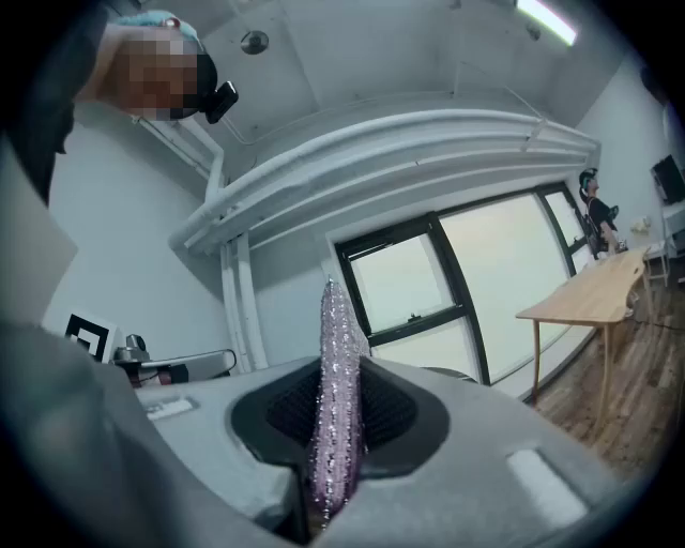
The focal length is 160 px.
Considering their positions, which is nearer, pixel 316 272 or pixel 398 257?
pixel 316 272

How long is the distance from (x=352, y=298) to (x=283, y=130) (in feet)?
6.10

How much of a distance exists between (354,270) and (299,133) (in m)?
1.49

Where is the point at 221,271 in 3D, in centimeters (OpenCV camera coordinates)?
(-124.1, -2.6, 137.8)

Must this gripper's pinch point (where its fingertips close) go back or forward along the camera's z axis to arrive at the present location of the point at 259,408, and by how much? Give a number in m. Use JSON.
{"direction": "back", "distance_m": 0.062}

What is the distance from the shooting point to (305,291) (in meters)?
1.15

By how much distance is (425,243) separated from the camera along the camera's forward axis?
1359mm

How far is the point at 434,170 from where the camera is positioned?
109.3 centimetres

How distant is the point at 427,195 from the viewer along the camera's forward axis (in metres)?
1.08

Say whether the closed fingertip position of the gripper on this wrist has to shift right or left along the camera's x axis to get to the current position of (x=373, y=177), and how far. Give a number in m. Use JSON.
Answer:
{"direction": "right", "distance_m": 0.213}

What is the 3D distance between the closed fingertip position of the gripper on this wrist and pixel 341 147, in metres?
0.95

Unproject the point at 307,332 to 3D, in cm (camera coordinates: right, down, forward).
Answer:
(-26.6, 41.9, 109.7)

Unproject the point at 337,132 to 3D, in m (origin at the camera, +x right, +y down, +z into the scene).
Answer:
(-0.038, -0.743, 0.680)

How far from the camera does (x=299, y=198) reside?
0.97m

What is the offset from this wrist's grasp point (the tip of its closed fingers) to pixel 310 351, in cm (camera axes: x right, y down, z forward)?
(-23.5, 50.2, 96.3)

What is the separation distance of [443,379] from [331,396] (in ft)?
0.18

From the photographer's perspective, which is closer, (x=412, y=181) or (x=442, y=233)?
(x=412, y=181)

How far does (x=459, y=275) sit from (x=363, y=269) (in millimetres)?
830

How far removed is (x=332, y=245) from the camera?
1.31 meters

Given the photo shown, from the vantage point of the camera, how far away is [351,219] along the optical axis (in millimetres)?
1168

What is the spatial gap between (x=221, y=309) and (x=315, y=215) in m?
1.20

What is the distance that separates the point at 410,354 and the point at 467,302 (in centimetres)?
64.5

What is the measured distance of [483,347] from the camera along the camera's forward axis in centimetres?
101.1

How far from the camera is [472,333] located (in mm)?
1078

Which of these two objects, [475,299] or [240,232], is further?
[475,299]
